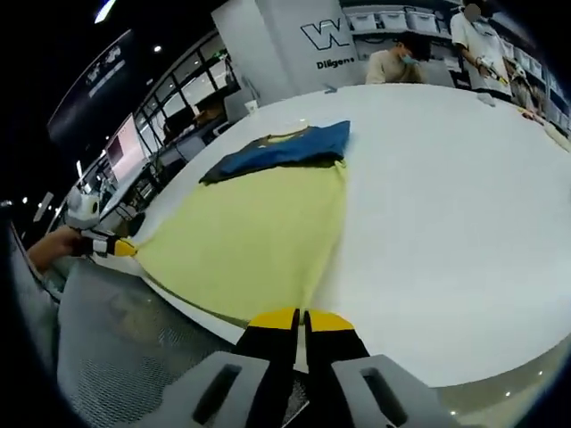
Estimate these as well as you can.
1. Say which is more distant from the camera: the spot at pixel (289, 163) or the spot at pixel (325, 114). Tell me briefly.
The spot at pixel (325, 114).
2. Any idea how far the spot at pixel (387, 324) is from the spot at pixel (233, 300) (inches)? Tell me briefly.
Roughly 5.4 inches in a straight line.
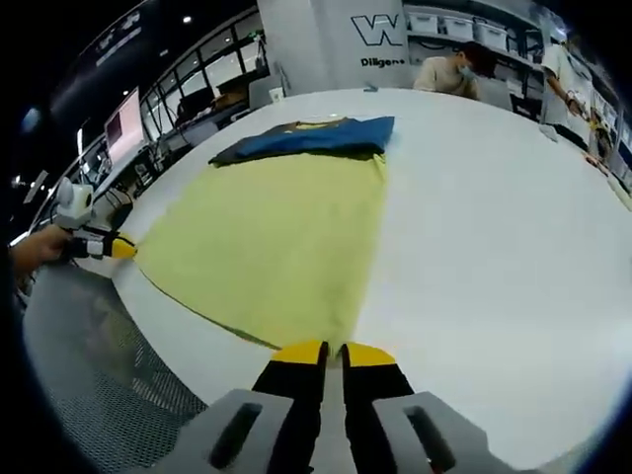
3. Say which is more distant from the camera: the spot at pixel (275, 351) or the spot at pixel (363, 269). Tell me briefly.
The spot at pixel (363, 269).
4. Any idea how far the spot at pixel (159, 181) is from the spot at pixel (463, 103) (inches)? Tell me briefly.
Roughly 45.0 inches in a straight line.
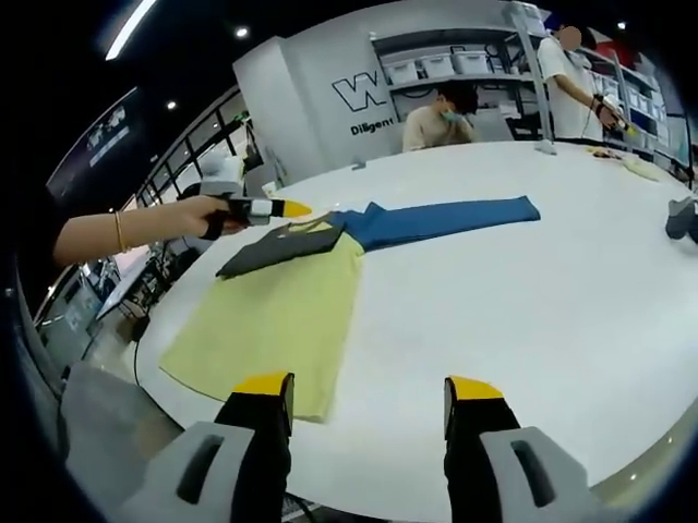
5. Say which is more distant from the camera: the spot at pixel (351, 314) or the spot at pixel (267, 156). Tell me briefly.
The spot at pixel (267, 156).
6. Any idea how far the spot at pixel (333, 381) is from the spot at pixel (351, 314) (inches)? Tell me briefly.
Roughly 3.4 inches in a straight line.
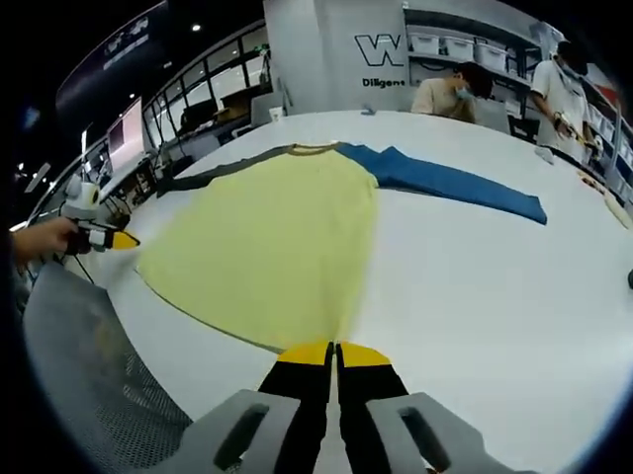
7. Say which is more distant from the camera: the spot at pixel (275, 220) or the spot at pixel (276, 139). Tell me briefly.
The spot at pixel (276, 139).
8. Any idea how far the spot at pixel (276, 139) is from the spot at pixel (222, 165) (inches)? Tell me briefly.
Roughly 8.3 inches in a straight line.
